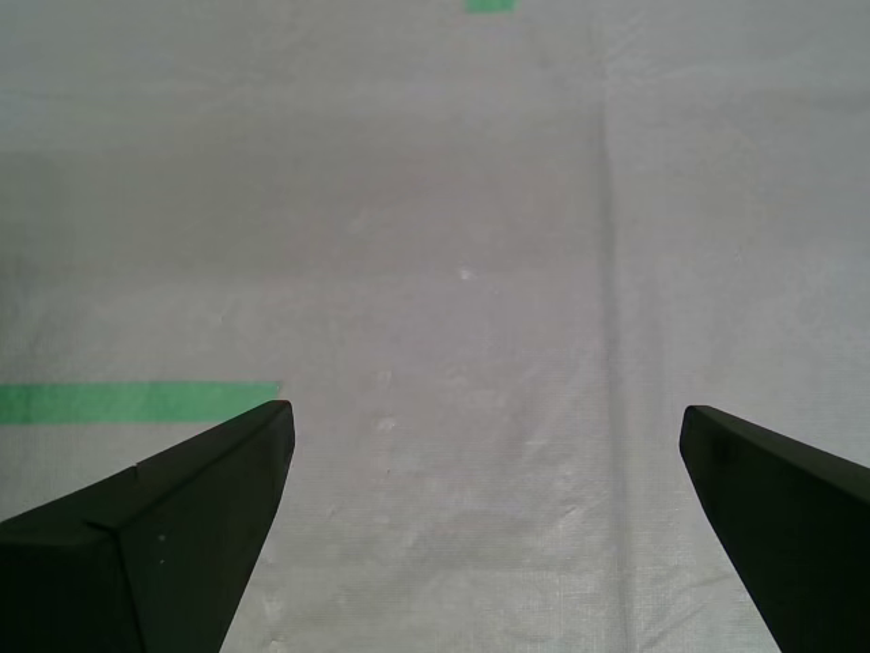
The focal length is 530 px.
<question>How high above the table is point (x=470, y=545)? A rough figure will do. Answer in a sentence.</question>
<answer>It's 0 inches up.</answer>
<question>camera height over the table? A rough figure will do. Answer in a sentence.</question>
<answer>The camera is at 10 inches.</answer>
